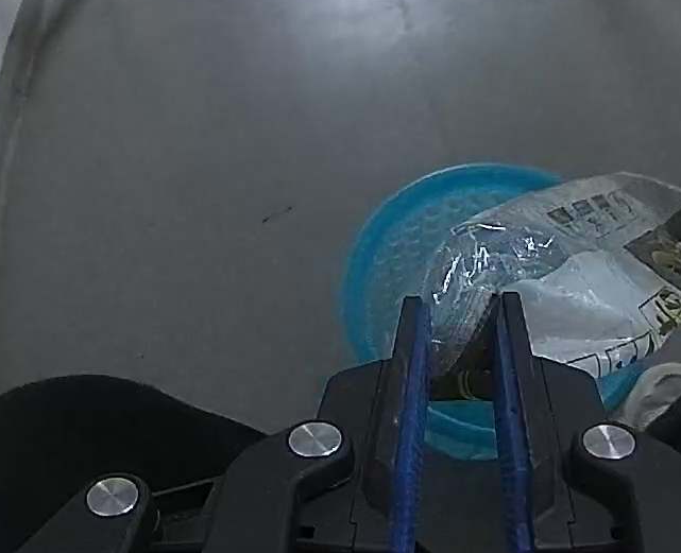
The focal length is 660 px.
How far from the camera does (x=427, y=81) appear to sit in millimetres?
974

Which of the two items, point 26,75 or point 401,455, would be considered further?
point 26,75

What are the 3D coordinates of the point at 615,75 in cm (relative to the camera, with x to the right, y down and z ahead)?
(44.4, -32.0, 95.4)

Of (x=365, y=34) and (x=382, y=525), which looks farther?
(x=365, y=34)

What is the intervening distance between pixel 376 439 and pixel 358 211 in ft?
2.569

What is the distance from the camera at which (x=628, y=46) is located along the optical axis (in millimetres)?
985

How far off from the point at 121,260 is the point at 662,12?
3.337ft

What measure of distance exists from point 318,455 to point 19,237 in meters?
0.927

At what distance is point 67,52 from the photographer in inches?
42.11

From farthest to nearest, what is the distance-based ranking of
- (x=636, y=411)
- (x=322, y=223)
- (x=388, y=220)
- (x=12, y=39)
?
(x=12, y=39) > (x=322, y=223) > (x=636, y=411) > (x=388, y=220)

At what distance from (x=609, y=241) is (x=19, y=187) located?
968 millimetres

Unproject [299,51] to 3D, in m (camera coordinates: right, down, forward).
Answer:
(-0.075, -0.365, 1.028)

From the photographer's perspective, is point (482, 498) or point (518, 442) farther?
point (482, 498)

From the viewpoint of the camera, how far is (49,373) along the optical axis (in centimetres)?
77.8

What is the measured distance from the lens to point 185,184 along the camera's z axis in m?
0.909

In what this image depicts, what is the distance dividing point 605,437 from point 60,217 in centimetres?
93.6

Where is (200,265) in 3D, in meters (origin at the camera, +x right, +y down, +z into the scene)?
(-0.184, -0.010, 0.843)

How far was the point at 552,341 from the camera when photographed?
5.36 inches

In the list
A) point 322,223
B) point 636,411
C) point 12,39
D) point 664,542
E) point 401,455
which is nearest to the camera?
point 664,542

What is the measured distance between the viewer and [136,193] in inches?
35.69

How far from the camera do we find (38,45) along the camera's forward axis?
3.576 ft

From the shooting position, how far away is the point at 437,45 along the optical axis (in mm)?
1012

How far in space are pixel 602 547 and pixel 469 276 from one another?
0.268 feet
